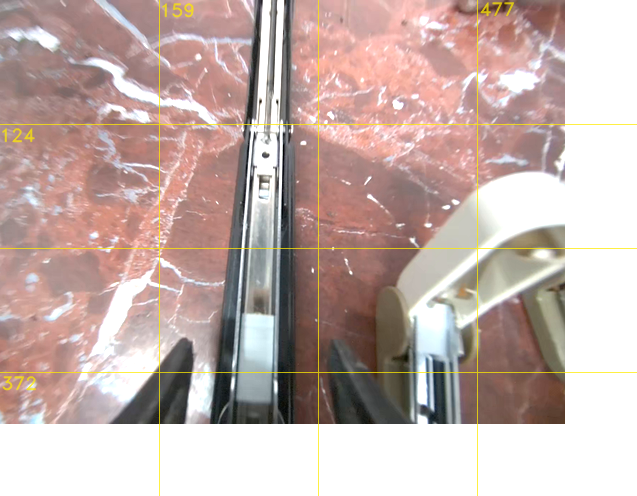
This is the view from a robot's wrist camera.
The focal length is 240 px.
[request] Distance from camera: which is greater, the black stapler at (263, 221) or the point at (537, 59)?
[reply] The point at (537, 59)
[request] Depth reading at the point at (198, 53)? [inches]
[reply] 6.6 inches
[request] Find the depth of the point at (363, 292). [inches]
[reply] 4.9 inches
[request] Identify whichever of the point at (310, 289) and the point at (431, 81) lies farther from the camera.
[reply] The point at (431, 81)
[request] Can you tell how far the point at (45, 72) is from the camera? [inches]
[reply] 6.2 inches
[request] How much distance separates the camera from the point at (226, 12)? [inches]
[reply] 7.1 inches
